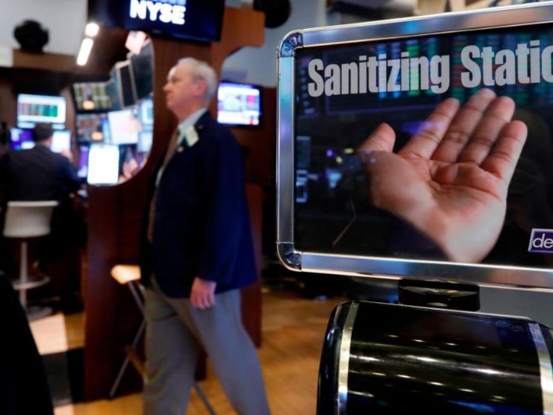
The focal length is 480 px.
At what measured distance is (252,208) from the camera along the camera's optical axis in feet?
10.3

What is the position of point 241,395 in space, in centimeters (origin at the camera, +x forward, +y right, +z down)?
(188, -14, 74)

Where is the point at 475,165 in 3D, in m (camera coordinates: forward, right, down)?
(0.65, 0.28, -0.06)

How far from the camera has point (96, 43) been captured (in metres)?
3.89

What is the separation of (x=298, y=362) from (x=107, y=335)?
111 centimetres

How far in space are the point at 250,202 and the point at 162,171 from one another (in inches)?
49.1

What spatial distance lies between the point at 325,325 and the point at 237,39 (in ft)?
7.18

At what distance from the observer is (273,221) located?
15.8ft

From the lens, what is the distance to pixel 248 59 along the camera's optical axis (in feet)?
21.6

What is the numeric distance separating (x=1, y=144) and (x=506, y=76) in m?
6.03

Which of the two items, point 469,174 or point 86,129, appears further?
point 86,129

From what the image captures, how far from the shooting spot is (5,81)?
5.69 m

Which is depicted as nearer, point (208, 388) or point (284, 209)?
point (284, 209)

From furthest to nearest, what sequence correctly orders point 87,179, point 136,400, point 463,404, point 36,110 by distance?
1. point 36,110
2. point 87,179
3. point 136,400
4. point 463,404

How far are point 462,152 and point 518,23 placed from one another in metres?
0.18

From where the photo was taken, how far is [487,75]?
2.08ft

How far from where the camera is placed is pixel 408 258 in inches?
26.8

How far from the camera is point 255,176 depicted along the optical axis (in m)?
5.40

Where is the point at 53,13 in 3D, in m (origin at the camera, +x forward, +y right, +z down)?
(5.99, -2.65, -2.31)

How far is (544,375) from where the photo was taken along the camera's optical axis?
566mm

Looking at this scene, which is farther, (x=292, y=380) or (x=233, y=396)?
(x=292, y=380)

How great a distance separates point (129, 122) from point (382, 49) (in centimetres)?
376

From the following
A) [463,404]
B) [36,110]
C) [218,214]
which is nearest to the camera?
[463,404]
